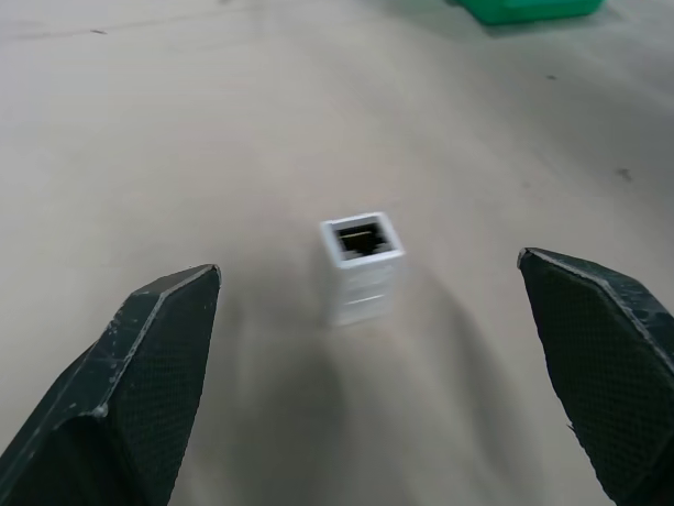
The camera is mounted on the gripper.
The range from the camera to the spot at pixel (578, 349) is 0.078 m.
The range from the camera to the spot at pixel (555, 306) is 0.086 m.
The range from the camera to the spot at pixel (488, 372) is 0.134 m.
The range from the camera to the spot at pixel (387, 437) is 0.120 m.
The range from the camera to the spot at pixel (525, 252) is 0.100 m.
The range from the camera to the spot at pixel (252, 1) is 0.302 m.
